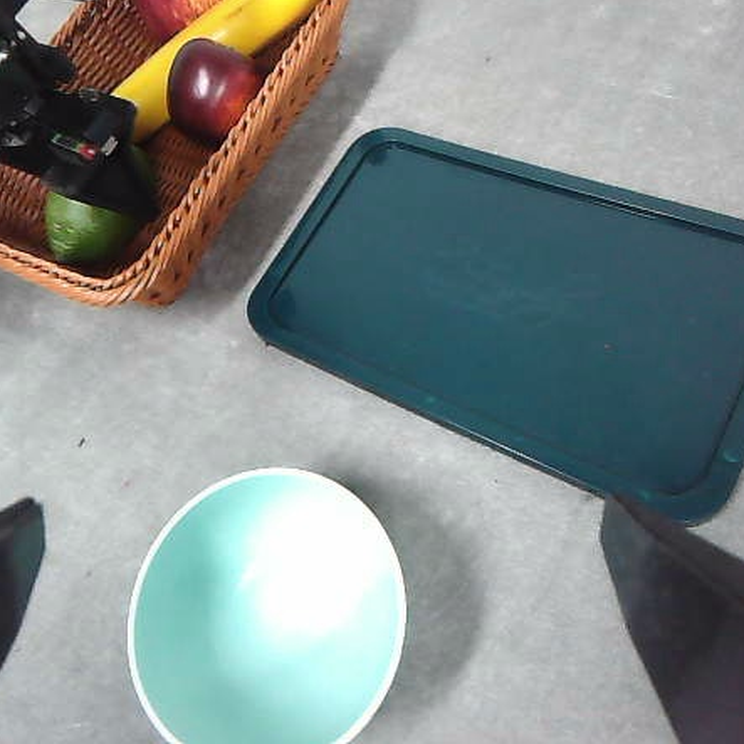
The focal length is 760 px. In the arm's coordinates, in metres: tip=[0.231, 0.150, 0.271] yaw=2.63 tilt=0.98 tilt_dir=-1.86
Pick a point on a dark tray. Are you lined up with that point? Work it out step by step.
Dark tray: at (536, 308)
Going straight down, the gripper lands at: (501, 716)
Offset right in the picture ≈ 0.044 m
Offset up in the picture ≈ 0.192 m
Picture right, in the arm's axes = (cos(yaw), sin(yaw)) = (cos(2.63), sin(2.63)) = (-0.872, 0.490)
Picture up, in the arm's axes = (-sin(yaw), cos(yaw)) = (-0.490, -0.872)
Move = offset right × picture right + offset up × picture up = 0.044 × (-0.872, 0.490) + 0.192 × (-0.490, -0.872) = (-0.132, -0.146) m
New position = tip + move = (0.231, 0.150) + (-0.132, -0.146) = (0.099, 0.004) m
Length of the move = √((-0.132)² + (-0.146)²) = 0.197 m
Lined up (within 0.02 m)? 0.197 ≥ 0.02, so no
